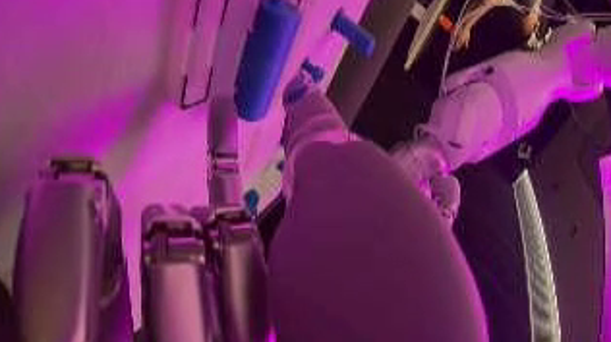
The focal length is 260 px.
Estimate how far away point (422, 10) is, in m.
1.296
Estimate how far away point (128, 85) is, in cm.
10.9
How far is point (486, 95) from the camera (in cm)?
30.0
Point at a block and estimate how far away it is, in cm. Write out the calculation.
Location: (263, 55)
Edges: (245, 50), (285, 63)
Span in pixels = √((285 - 245)² + (63 - 50)²) = 42 px
Real span ≈ 2.4 cm
Distance from the camera = focal length · real span / span in pixels = 260 · 2.4 / 42 = 14.9 cm
